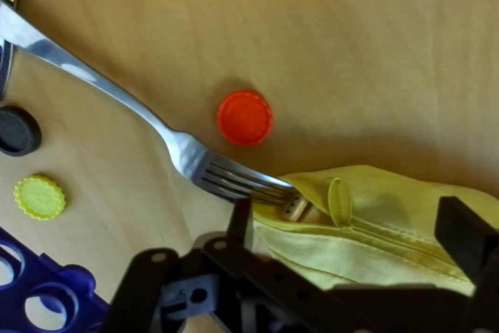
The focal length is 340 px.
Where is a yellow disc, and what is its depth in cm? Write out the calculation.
Position in the image: (40, 197)
Edge pixels: (22, 179), (58, 215)
Apparent size = √((58 - 22)² + (215 - 179)²) = 51 px
True size ≈ 3.2 cm
Depth = focal length × true size / apparent size = 340 × 3.2 / 51 = 21.3 cm
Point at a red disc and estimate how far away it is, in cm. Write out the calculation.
Position in the image: (244, 118)
Edge pixels: (216, 118), (272, 118)
Apparent size = 272 - 216 = 56 px
True size ≈ 3.3 cm
Depth = focal length × true size / apparent size = 340 × 3.3 / 56 = 20.0 cm
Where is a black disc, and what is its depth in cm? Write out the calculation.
Position in the image: (12, 131)
Edge pixels: (3, 106), (22, 156)
Apparent size = √((22 - 3)² + (156 - 106)²) = 53 px
True size ≈ 3.1 cm
Depth = focal length × true size / apparent size = 340 × 3.1 / 53 = 19.9 cm
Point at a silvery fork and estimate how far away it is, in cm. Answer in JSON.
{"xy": [121, 96], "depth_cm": 20.0}
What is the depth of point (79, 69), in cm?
19.6
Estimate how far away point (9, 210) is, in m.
0.246
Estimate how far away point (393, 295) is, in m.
0.093
